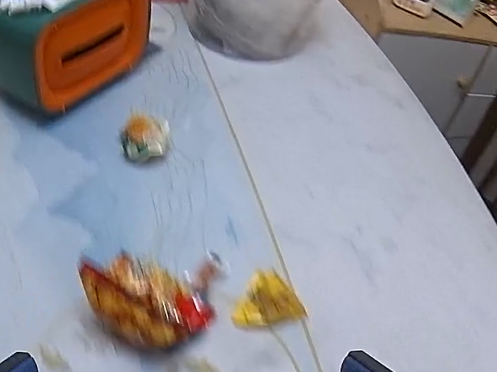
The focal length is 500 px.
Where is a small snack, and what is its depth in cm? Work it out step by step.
Position in the image: (145, 137)
Opposite edges: (120, 137), (168, 137)
Span in pixels = 168 − 120 = 48 px
Physical span ≈ 5.6 cm
Depth = focal length × physical span ÷ span in pixels = 500 × 5.6 ÷ 48 = 58.3 cm
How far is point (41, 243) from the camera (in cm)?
49.0
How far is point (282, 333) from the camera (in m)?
0.46
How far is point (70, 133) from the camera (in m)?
0.58
